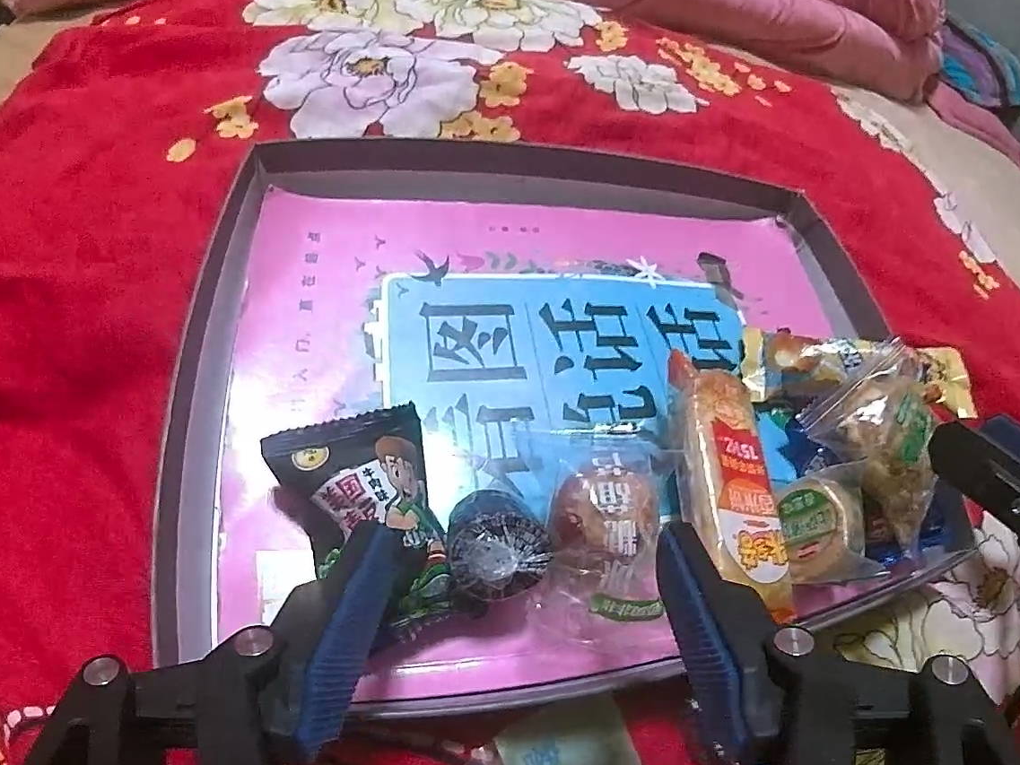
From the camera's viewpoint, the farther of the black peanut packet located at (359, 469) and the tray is the tray.
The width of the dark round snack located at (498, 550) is 27 millimeters.
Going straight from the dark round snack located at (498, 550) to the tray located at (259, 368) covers 112 millimeters.
